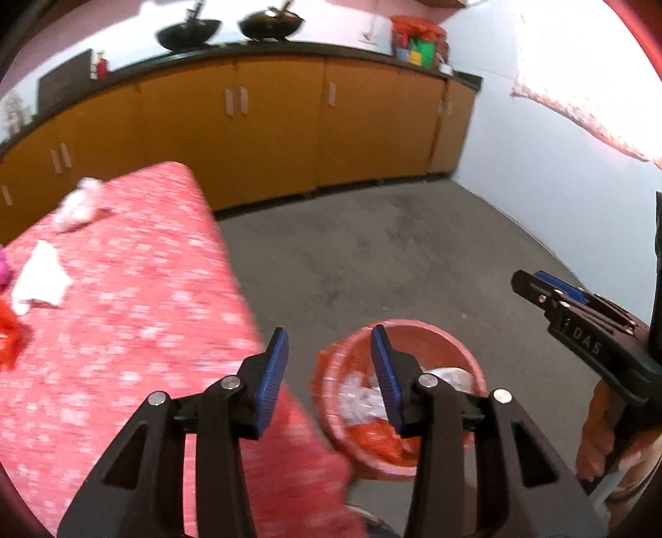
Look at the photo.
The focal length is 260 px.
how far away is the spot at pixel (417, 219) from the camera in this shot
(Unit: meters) 1.246 meters.
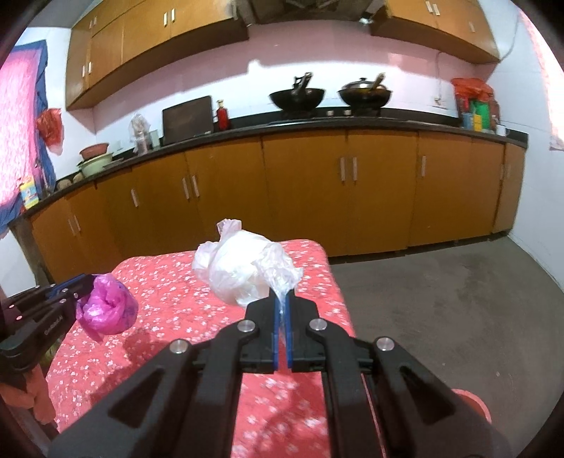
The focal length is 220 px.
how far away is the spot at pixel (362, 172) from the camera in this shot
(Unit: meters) 0.945 meters.
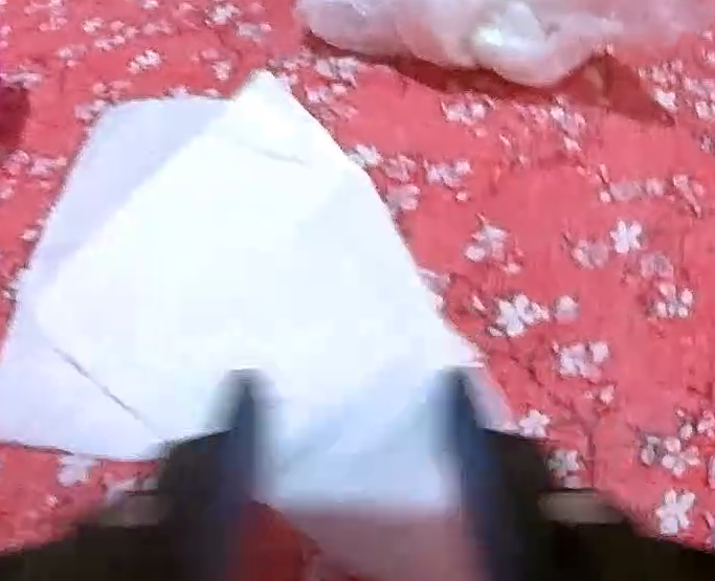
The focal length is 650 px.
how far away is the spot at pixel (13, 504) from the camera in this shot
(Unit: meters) 0.131 meters.
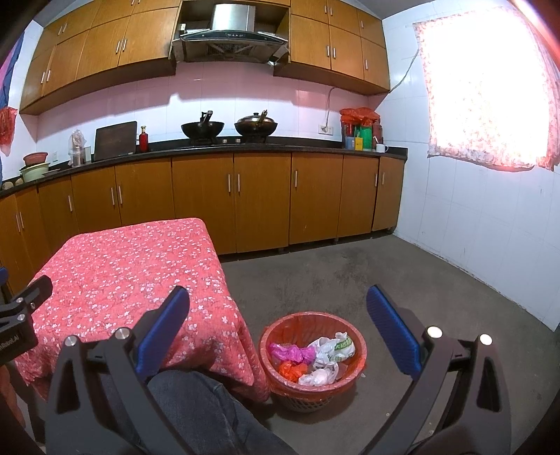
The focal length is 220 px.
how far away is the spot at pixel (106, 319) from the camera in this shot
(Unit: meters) 0.243 meters.
